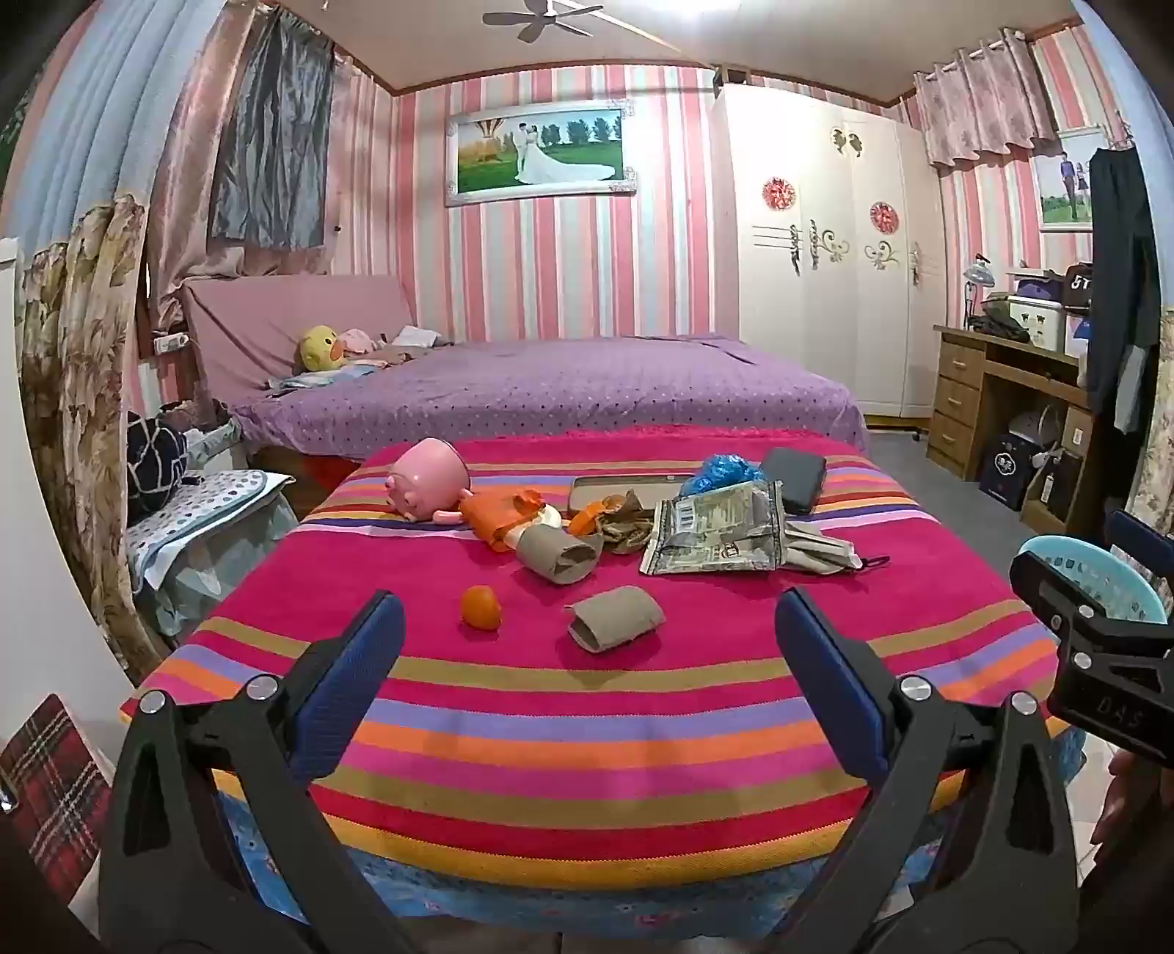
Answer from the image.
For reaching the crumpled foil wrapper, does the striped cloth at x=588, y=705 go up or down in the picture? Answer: up
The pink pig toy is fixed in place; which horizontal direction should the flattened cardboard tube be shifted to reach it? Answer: left
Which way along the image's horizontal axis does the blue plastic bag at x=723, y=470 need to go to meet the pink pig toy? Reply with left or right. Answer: left
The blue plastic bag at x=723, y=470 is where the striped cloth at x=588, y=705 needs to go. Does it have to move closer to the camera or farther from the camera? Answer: farther
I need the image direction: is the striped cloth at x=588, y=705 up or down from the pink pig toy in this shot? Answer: down
